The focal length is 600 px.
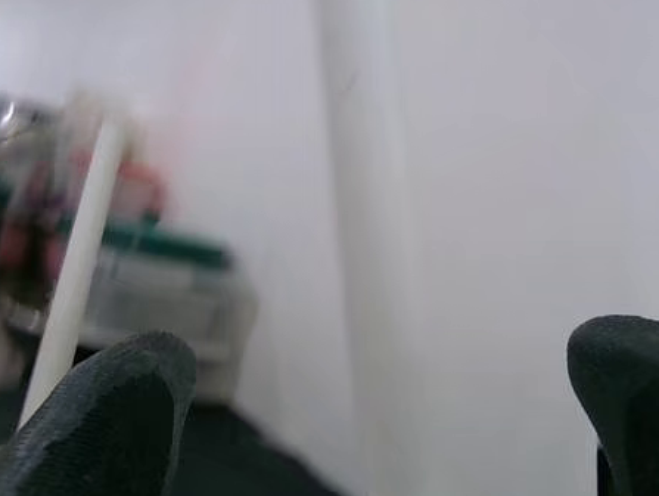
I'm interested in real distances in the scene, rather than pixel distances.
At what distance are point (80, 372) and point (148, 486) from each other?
1.7 centimetres

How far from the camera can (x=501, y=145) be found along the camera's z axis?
82.6cm

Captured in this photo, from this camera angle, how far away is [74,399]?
0.071 meters

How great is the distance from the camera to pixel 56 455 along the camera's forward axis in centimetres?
6.3

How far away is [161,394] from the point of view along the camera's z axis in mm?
83

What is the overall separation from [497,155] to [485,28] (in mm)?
189

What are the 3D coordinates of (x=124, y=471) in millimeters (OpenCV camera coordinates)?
(-24, 26, 70)

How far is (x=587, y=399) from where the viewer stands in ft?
0.305

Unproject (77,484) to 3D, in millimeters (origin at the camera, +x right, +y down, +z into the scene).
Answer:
(-27, 25, 63)

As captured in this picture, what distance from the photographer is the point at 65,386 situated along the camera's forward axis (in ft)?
0.245

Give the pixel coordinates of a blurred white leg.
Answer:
(367, 295)

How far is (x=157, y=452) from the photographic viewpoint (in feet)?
0.258

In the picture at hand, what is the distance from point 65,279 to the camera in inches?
26.73
